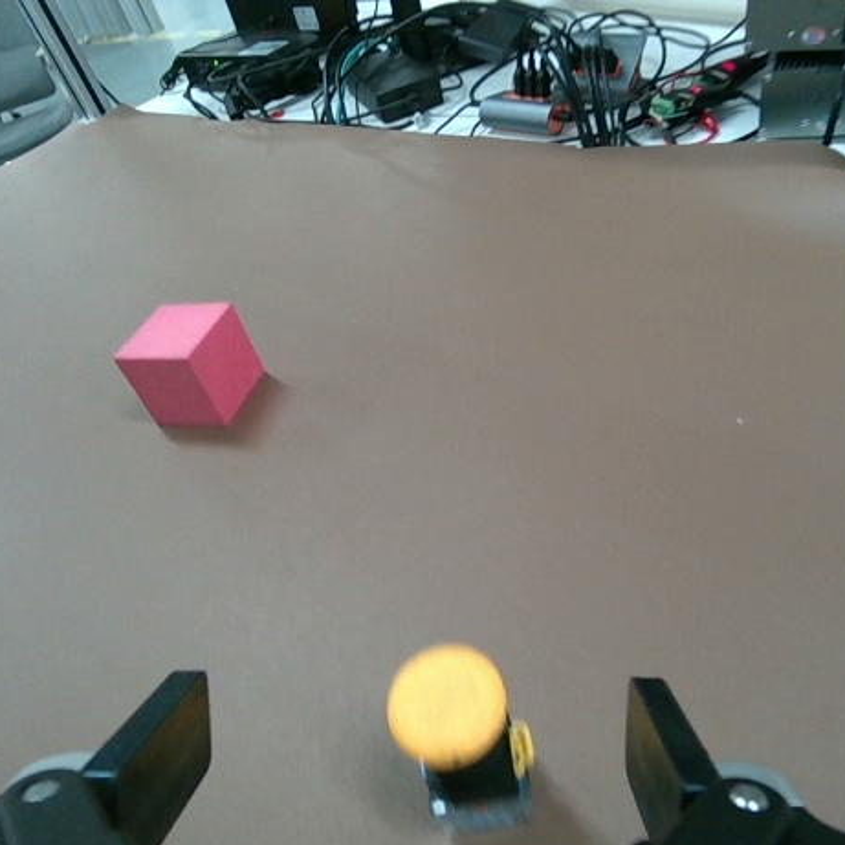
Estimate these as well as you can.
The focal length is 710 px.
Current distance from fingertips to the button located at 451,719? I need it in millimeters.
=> about 54 mm
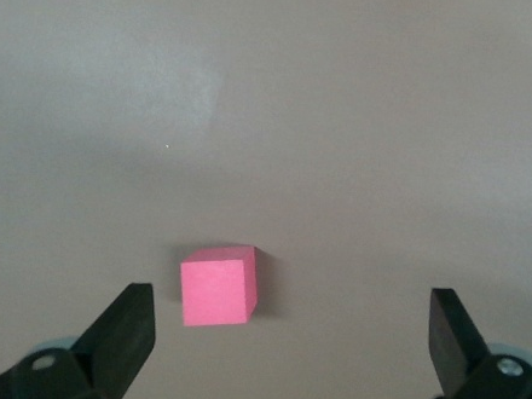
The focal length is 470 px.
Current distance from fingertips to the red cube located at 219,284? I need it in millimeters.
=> about 288 mm
